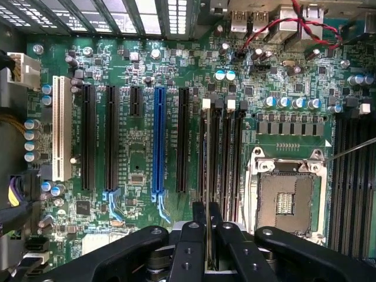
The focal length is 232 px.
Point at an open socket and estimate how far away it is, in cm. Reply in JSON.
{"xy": [285, 199], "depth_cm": 21.1}
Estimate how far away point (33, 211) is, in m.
0.191
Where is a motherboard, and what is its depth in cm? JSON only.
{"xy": [135, 76], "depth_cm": 20.2}
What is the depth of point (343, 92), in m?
0.209
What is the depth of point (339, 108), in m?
0.201
